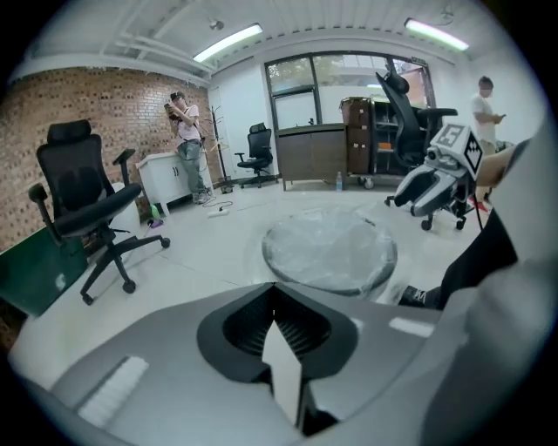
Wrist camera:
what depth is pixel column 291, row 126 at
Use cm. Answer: Roughly 235.7 cm.
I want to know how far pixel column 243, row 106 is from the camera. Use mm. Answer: Roughly 2122 mm.
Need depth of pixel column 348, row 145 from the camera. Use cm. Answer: Roughly 123.6 cm.
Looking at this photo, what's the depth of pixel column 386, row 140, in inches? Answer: Roughly 49.4 in.
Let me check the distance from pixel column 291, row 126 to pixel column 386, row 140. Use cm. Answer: Roughly 180.8 cm.
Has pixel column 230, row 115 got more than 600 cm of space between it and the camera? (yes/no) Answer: No.
